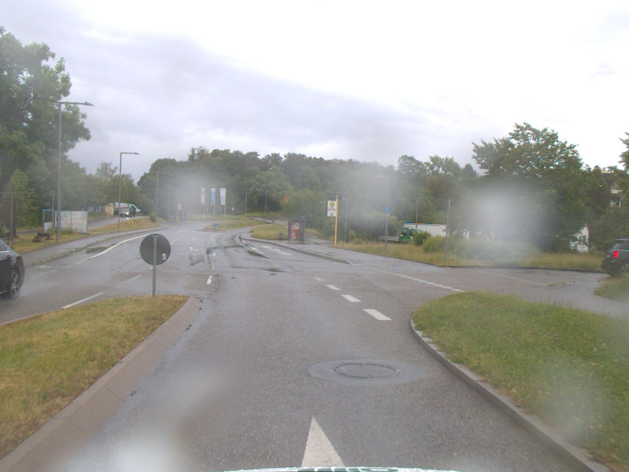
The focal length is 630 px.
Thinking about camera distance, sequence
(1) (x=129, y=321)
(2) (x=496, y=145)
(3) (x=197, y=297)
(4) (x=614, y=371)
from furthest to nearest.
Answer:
(2) (x=496, y=145) > (3) (x=197, y=297) > (1) (x=129, y=321) > (4) (x=614, y=371)

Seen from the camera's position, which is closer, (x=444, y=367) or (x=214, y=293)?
(x=444, y=367)

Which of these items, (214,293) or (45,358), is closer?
(45,358)

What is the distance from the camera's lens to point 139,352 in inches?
290

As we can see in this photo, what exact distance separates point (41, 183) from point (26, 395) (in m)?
68.0

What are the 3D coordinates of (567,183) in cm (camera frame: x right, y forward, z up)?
(1529, 3832, 304)

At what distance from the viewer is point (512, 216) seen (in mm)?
32000

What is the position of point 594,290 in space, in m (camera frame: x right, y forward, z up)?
(7.37, 16.69, -1.36)

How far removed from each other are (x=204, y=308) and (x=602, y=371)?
8.14m

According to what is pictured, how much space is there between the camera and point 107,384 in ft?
19.3

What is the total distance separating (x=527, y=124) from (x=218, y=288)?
94.9 ft

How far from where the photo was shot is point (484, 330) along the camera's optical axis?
8.64 metres

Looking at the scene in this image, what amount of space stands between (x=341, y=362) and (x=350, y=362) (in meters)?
0.14

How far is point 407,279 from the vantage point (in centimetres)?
2045

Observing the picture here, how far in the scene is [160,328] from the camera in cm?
910

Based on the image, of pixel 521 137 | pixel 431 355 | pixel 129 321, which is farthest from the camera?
pixel 521 137

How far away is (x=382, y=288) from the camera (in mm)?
17952

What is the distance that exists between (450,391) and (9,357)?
4.48m

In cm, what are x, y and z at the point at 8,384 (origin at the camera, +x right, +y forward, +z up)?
(-271, 564, -125)

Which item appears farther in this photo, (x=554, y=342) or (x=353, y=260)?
(x=353, y=260)

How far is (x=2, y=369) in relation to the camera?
6.02 m

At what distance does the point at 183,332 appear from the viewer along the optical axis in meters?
9.52

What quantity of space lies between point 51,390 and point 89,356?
4.64 feet
